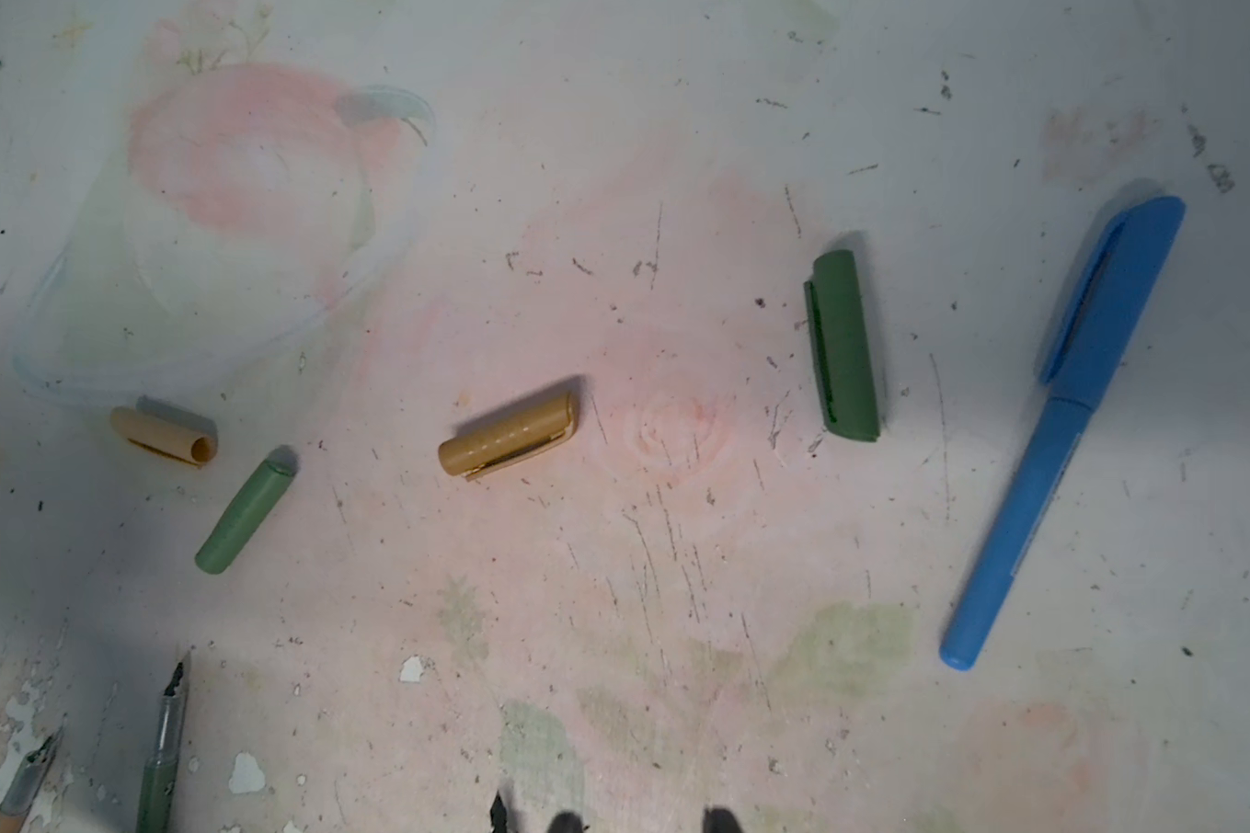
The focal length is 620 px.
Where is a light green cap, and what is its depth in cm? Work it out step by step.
Location: (244, 507)
Edge pixels: (202, 569), (293, 450)
Size in the image = √((293 - 202)² + (569 - 450)²) = 150 px
True size ≈ 6.3 cm
Depth = focal length × true size / size in the image = 620 × 6.3 / 150 = 26.0 cm
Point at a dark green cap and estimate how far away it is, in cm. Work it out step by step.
Location: (842, 346)
Edge pixels: (827, 252), (853, 440)
Size in the image = √((853 - 827)² + (440 - 252)²) = 190 px
True size ≈ 5.7 cm
Depth = focal length × true size / size in the image = 620 × 5.7 / 190 = 18.6 cm
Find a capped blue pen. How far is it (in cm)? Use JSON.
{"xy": [1062, 428], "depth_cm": 18.1}
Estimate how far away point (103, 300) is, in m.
0.315
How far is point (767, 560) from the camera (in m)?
0.214
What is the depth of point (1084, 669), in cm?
18.5
